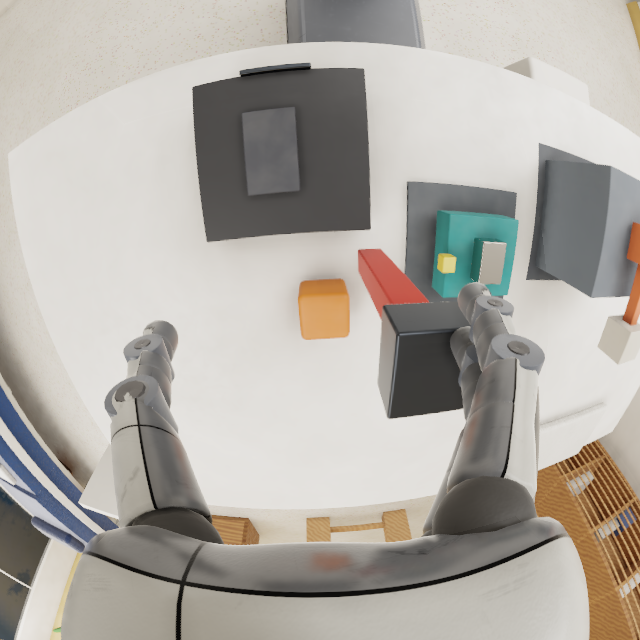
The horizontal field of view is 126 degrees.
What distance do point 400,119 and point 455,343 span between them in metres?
0.362

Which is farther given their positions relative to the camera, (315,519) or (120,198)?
(315,519)

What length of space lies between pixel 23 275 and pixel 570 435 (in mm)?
2859

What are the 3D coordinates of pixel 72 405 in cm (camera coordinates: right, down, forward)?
(-196.5, 67.9, 164.4)

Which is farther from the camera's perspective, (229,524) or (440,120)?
(229,524)

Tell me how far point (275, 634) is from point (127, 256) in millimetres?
526

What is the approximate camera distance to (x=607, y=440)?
4.890ft

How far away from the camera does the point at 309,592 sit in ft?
0.068

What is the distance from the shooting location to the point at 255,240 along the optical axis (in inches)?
16.16

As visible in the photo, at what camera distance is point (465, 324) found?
0.454 ft

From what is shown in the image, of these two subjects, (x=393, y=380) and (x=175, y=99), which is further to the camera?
(x=175, y=99)

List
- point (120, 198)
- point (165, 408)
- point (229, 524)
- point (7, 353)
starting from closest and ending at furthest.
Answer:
point (165, 408) < point (120, 198) < point (7, 353) < point (229, 524)

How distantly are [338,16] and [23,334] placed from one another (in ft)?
8.599

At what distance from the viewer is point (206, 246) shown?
41.1 cm

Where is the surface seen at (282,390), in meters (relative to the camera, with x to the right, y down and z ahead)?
(-0.072, 0.135, 0.540)

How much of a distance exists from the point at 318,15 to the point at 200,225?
0.864 meters

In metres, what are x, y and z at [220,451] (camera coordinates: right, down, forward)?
(-0.243, 0.321, 0.631)

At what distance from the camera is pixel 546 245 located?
392 millimetres

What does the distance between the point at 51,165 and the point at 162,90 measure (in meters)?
0.266

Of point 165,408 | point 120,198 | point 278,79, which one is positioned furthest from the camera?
point 120,198

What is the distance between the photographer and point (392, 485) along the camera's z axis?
28.44 inches

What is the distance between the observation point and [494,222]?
0.337 metres

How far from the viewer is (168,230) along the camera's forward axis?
1.296 ft
